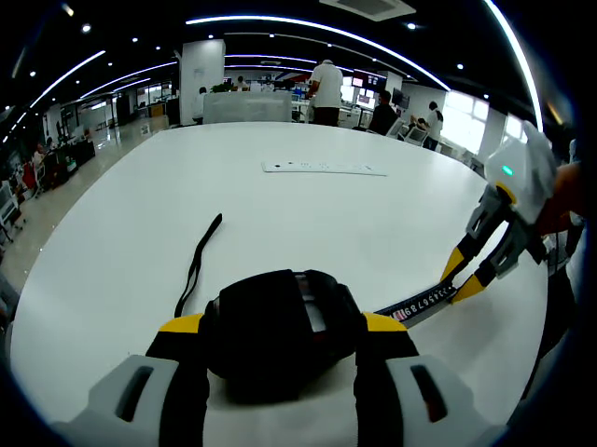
How much is the distance from the point at (241, 137) to the black tape measure case near (277, 312) (metres)? Answer: It's about 0.62 metres.
what depth is the point at (374, 80) at
Answer in metres. Answer: I'd estimate 2.74 metres.
In this image, which is closer: the point at (241, 137) or the point at (247, 231)? Answer: The closer one is the point at (247, 231).
What's the straight distance from the point at (374, 80) over to the point at (326, 152) (metres)? Answer: The distance is about 3.78 metres.
What's the camera depth reading for the black tape measure case near (277, 312) (metres)? Answer: Maybe 0.07 metres.
